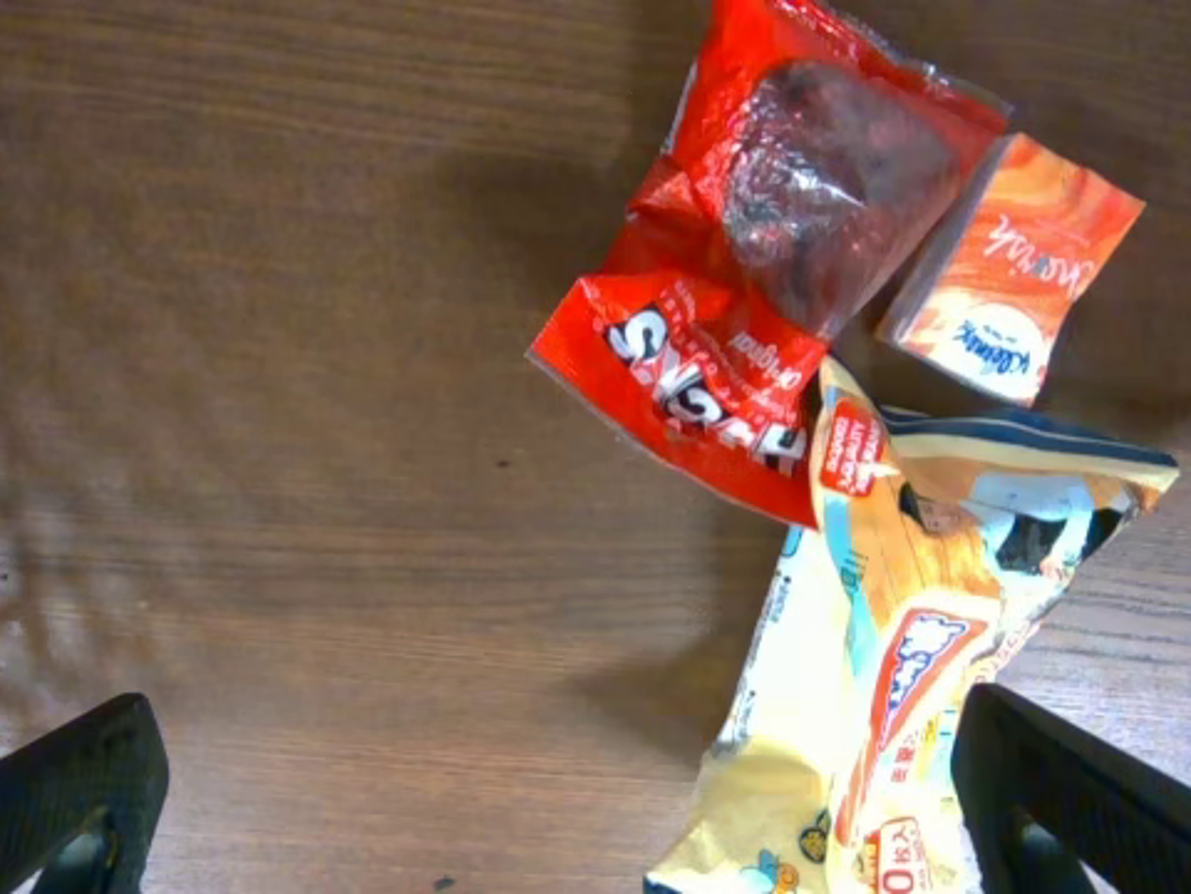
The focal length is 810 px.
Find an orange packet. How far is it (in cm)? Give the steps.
Pixel: (1018, 249)
Endpoints: (951, 371), (1070, 162)
Size in the image = √((1070 - 951)² + (371 - 162)²) = 241 px
Real size ≈ 7.3 cm
Depth = focal length × real size / size in the image = 810 × 7.3 / 241 = 24.5 cm
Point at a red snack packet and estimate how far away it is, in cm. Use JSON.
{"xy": [829, 137], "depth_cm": 24.1}
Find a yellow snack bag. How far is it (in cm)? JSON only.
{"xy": [973, 505], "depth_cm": 24.0}
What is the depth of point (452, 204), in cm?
27.8
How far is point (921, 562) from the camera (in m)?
0.236
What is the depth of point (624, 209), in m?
0.280
